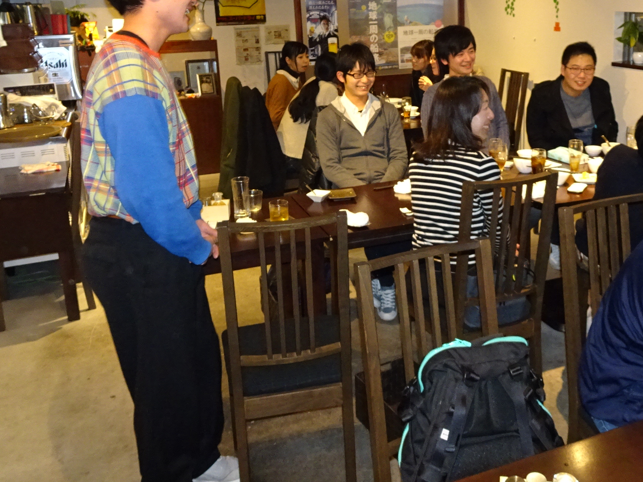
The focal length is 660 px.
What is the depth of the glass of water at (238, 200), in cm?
273.4
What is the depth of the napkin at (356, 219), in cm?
261.4
